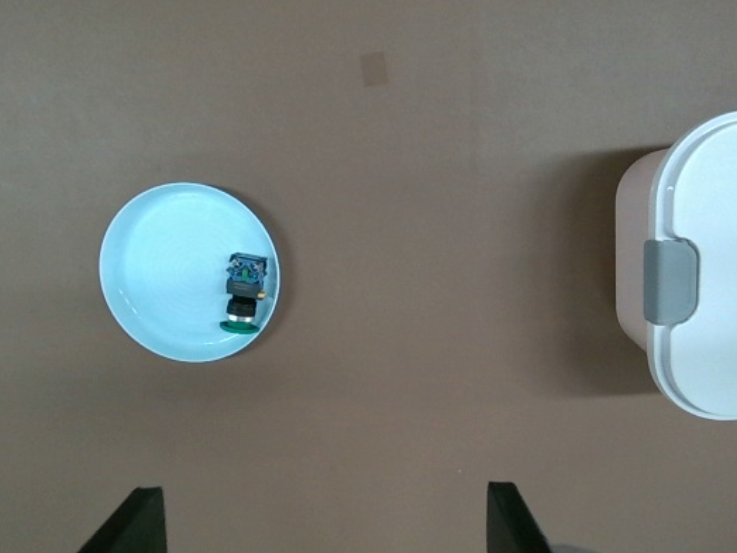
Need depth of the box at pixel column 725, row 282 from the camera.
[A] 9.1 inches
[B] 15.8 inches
B

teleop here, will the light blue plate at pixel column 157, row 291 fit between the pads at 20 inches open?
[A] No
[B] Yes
B

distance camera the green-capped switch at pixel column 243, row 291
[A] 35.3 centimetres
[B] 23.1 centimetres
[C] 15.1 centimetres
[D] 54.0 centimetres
D

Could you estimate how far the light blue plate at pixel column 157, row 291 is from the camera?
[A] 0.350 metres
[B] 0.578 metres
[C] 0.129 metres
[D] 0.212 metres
B

